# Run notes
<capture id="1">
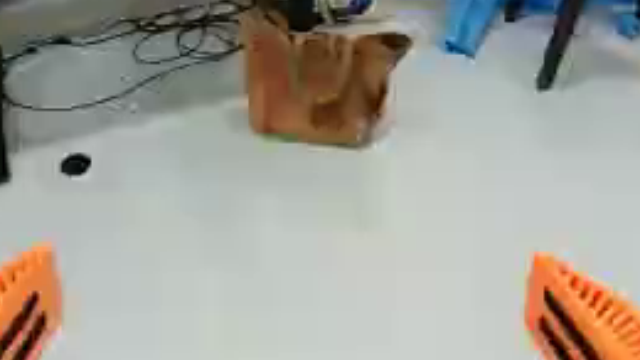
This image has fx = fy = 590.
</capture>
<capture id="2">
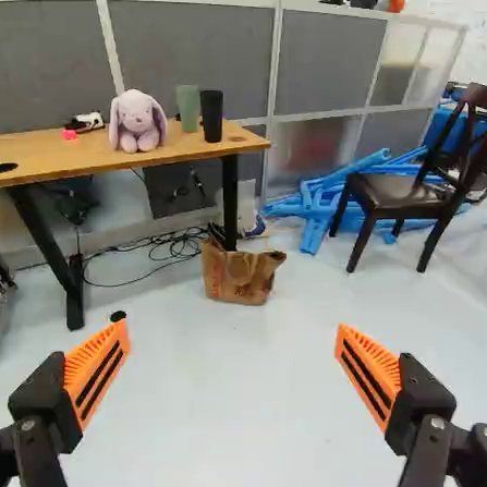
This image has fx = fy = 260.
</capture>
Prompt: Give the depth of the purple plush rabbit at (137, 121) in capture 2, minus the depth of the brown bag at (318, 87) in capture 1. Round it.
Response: -53 centimeters

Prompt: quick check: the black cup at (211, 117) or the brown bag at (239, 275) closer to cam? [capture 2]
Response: The black cup

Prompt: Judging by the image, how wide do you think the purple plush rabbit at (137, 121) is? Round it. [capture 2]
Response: 19 centimeters

